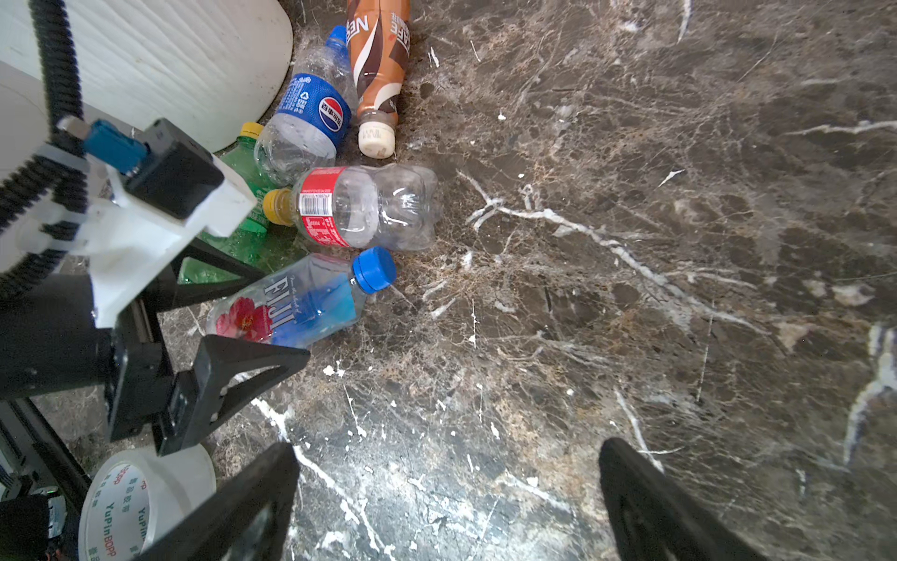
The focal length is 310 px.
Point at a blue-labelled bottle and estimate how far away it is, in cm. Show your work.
Position in the image: (306, 300)
Opposite edges: (285, 267), (321, 338)
Size in the image = √((321 − 285)² + (338 − 267)²) = 80 px
True size ≈ 5.7 cm
Distance = focal length × true size / size in the image = 310 × 5.7 / 80 = 22.1 cm
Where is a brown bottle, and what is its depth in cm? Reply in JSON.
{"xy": [378, 33], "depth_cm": 26.9}
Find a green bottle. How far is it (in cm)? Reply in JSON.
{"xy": [241, 246], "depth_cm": 29.8}
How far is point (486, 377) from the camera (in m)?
0.23
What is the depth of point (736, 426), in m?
0.18
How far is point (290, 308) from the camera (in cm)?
22.9
